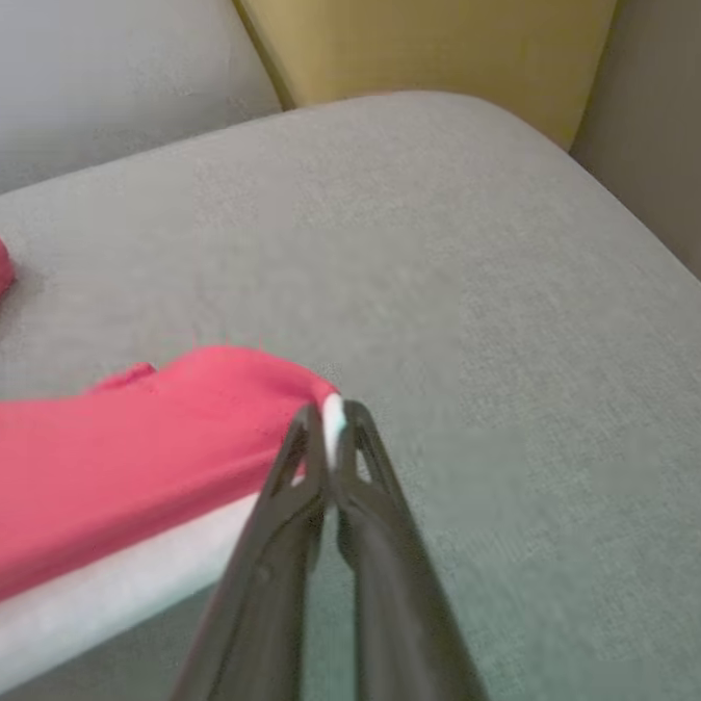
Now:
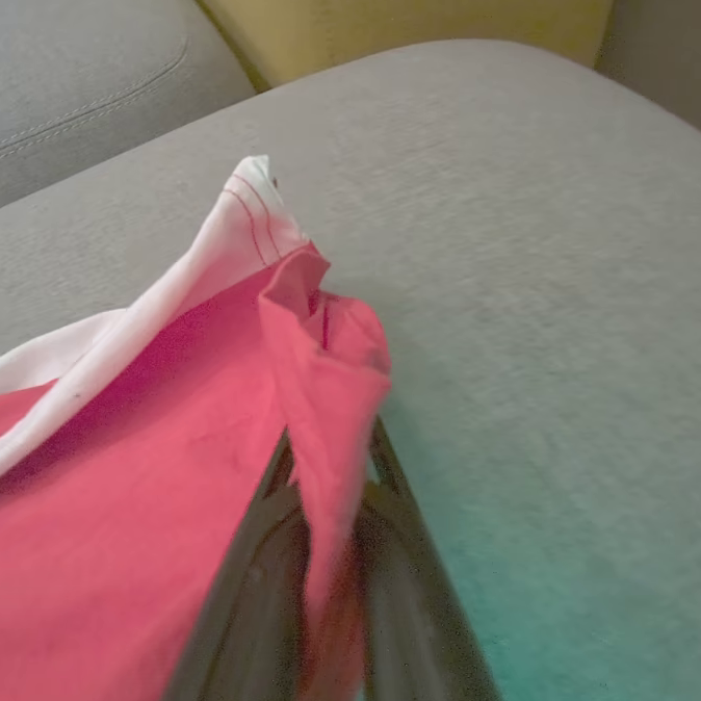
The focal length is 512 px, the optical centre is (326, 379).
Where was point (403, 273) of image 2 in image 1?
[337, 255]
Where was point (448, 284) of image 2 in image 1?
[365, 266]
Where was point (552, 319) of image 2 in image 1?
[426, 296]
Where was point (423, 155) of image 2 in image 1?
[375, 178]
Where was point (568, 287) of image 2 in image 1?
[443, 278]
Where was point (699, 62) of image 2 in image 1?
[656, 131]
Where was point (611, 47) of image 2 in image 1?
[590, 109]
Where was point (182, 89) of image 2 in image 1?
[219, 102]
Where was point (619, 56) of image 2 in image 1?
[596, 117]
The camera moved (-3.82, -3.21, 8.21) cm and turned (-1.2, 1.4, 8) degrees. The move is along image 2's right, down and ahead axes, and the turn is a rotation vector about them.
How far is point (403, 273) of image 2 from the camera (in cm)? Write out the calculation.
Same point in image 1: (337, 255)
Lens distortion: small
Corrected for the turn = (337, 255) rotated by (1.2, -1.4, -8) degrees = (306, 244)
Shift in x = 306 - 403 = -97 px
Pixels from centre = 306 - 326 = -20 px
Depth = (focal length * move right - pixels from centre * move ahead) / shift = (512 * (-3.82) - (-20) * 8.21) / (-97) = (-1955.84 - (-164.2)) / (-97) = -1791.64 / (-97) = 18.5 cm
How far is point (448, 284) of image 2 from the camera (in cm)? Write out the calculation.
Same point in image 1: (365, 266)
Lens distortion: small
Corrected for the turn = (365, 266) rotated by (1.2, -1.4, -8) degrees = (336, 251)
Shift in x = 336 - 448 = -112 px
Pixels from centre = 336 - 326 = 10 px
Depth = (focal length * move right - pixels from centre * move ahead) / shift = (512 * (-3.82) - 10 * 8.21) / (-112) = (-1955.84 - 82.1) / (-112) = -2037.94 / (-112) = 18.2 cm
